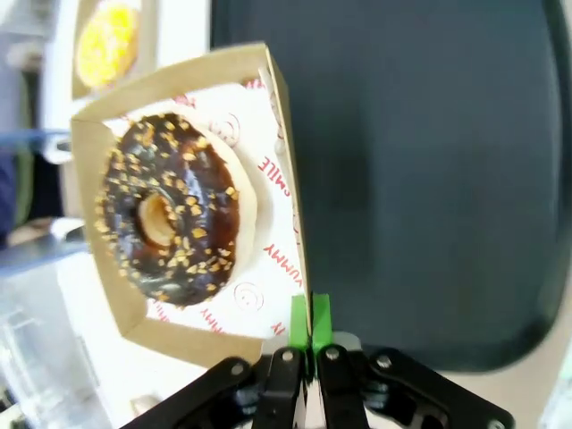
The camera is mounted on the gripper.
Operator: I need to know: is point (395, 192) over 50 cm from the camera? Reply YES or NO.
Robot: NO
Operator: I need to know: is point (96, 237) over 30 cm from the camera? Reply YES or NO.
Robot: NO
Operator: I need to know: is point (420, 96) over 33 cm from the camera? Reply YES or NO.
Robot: NO
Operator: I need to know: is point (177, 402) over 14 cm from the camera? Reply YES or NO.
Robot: NO
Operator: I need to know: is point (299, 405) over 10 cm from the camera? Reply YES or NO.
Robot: NO
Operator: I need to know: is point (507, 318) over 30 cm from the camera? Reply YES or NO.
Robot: NO
